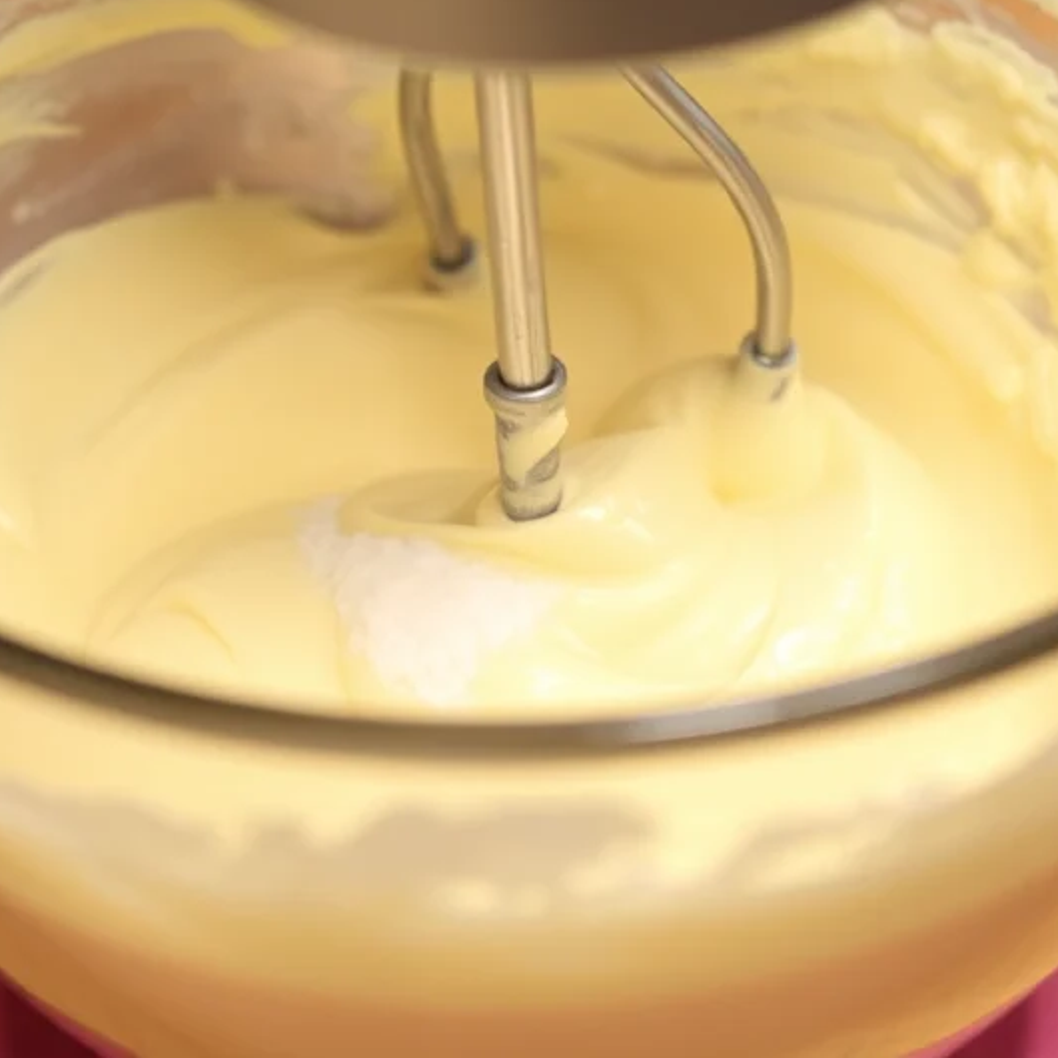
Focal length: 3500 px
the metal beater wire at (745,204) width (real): 6 mm
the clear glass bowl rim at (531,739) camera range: 390 mm
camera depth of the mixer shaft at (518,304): 479 mm
